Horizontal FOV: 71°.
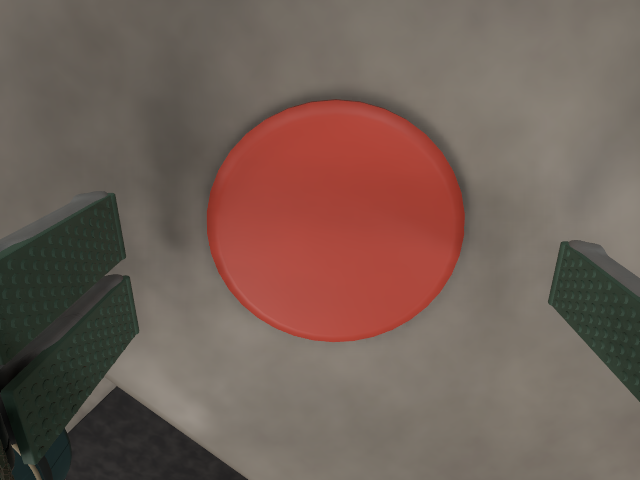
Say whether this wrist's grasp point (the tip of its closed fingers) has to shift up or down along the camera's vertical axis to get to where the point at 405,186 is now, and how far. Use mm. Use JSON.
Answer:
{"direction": "up", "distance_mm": 33}

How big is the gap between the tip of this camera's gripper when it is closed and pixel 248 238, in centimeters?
4.5

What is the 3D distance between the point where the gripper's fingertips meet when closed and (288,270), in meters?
0.033

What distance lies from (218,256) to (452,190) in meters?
0.104

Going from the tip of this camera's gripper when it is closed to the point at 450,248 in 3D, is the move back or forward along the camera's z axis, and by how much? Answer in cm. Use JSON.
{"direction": "forward", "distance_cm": 1.9}

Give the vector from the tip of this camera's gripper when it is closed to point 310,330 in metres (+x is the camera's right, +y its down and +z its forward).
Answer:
(-0.011, 0.031, 0.037)

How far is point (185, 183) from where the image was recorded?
0.641 feet

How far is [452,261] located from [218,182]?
106 millimetres

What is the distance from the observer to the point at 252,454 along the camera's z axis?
0.832 ft

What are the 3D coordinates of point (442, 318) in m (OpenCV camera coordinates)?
(0.059, 0.038, 0.217)

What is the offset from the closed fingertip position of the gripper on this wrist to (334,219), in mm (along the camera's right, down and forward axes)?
(-1, -20, 16)

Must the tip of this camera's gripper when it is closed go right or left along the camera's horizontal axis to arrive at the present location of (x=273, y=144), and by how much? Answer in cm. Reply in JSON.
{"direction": "left", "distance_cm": 2.6}

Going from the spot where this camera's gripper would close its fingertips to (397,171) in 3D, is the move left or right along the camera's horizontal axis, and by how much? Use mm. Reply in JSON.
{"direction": "right", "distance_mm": 24}

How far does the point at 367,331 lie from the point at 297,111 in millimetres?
104

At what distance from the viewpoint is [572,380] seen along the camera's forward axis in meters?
0.228

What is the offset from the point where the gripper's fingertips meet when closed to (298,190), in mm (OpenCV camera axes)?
(-16, -32, 11)

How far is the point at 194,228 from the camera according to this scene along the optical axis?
203mm

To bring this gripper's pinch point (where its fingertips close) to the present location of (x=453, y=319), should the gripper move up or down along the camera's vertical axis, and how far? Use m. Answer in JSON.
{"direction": "down", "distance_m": 0.027}

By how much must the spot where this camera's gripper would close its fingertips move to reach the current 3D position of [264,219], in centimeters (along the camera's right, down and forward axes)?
(-3.1, -2.0, 1.7)

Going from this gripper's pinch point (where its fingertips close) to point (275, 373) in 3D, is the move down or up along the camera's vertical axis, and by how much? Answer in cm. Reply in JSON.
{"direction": "down", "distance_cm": 5.7}
